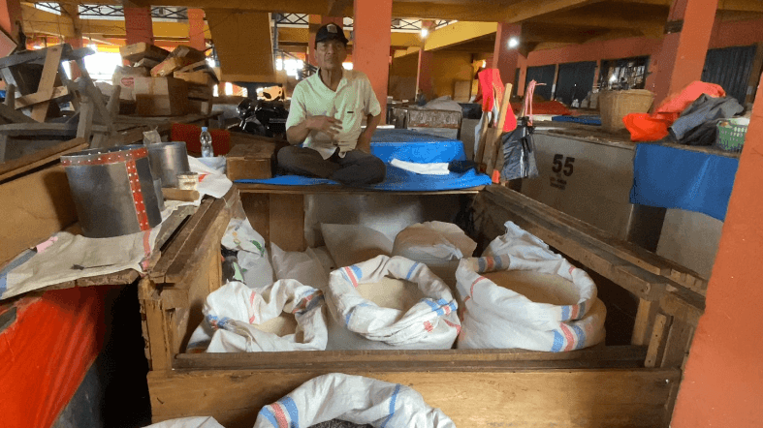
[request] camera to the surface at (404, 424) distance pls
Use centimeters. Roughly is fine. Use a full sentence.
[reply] In camera coordinates, the surface at (404, 424) has a depth of 132 centimeters.
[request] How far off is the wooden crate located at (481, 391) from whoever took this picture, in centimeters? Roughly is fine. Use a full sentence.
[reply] The wooden crate located at (481, 391) has a depth from the camera of 148 centimeters.
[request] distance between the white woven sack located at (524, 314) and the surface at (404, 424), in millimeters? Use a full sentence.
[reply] The Euclidean distance from the white woven sack located at (524, 314) to the surface at (404, 424) measures 473 millimeters.
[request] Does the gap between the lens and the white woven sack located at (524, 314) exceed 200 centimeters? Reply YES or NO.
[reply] NO
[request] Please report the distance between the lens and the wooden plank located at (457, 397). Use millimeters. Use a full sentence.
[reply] The wooden plank located at (457, 397) has a depth from the camera of 1487 millimeters.
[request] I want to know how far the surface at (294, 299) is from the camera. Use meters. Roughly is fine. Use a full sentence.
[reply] The surface at (294, 299) has a depth from the camera of 1.85 meters.
